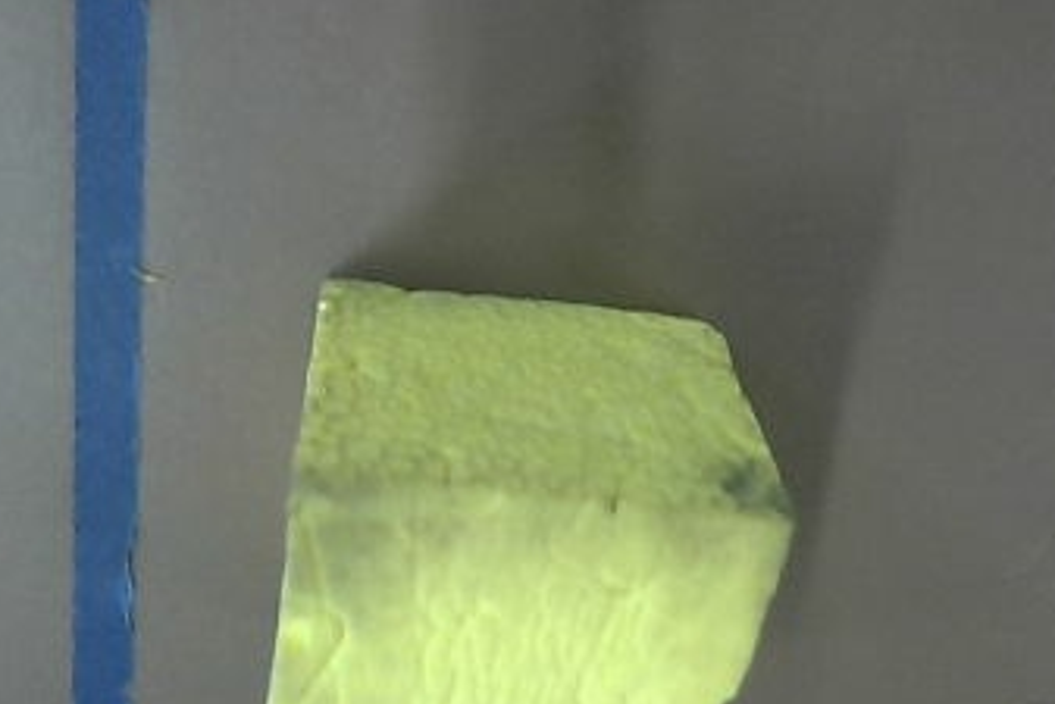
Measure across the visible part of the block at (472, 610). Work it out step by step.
True span ≈ 5.4 cm
Edge pixels: (287, 585), (752, 648)
Span in the image = sqrt((752 - 287)^2 + (648 - 585)^2) = 469 px
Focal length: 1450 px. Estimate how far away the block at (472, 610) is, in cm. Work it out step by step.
Distance from the camera = focal length * true span / span in the image = 1450 * 5.4 / 469 = 16.7 cm
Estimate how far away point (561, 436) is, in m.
0.18
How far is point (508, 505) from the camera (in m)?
0.16
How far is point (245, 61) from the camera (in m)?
0.20
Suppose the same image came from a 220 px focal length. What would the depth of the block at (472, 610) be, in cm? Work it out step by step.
Distance from the camera = focal length * true span / span in the image = 220 * 5.4 / 469 = 2.5 cm
